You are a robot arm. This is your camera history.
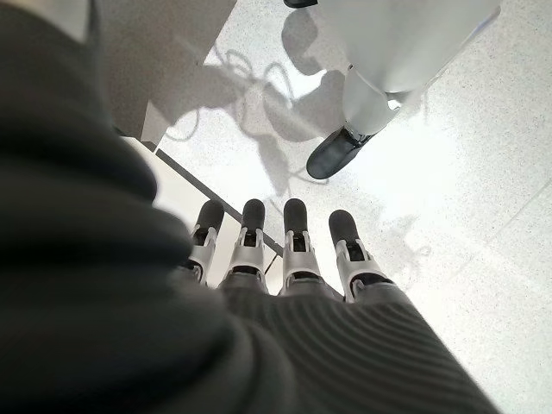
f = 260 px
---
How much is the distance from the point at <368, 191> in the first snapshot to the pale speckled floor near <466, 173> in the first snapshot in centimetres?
around 16.2 centimeters
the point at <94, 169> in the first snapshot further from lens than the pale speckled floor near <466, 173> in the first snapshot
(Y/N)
N
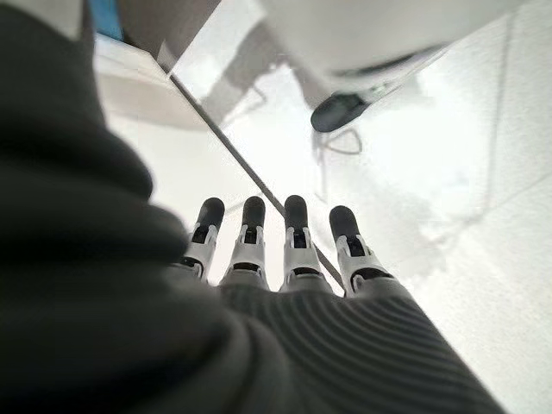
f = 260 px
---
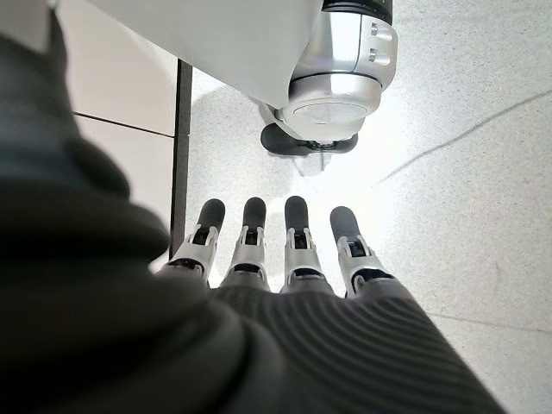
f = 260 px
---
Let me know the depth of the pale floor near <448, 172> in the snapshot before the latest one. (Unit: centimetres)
around 46.6 centimeters
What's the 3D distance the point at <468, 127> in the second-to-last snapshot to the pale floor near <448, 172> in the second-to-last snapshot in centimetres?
around 8.0 centimeters
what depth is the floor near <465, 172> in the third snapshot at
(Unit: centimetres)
around 43.8 centimeters
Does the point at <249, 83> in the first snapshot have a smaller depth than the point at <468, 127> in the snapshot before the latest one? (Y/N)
N
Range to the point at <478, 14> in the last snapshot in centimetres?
around 41.4 centimeters
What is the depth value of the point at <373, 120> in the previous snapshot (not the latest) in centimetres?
around 49.4 centimeters
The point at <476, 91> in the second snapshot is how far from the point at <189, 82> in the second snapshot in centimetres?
around 56.9 centimeters
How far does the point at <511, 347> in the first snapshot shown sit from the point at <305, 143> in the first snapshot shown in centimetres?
around 55.6 centimeters
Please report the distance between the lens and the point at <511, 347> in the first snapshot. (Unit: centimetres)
around 47.6 centimeters
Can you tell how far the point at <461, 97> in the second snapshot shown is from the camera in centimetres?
around 43.5 centimeters
